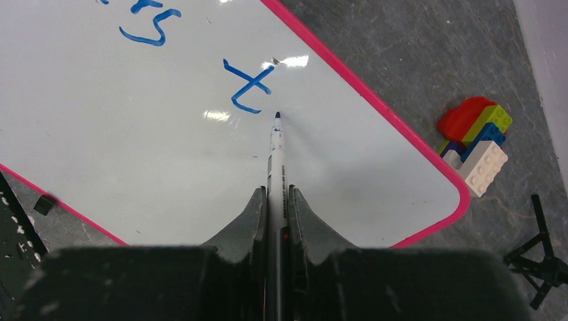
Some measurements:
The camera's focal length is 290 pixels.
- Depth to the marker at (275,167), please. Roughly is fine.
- 0.15 metres.
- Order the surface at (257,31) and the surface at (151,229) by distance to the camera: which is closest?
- The surface at (257,31).
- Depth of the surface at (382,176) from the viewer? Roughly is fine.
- 0.19 metres.
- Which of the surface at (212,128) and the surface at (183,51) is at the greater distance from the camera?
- The surface at (212,128).
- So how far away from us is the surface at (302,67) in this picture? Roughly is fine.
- 0.16 metres.
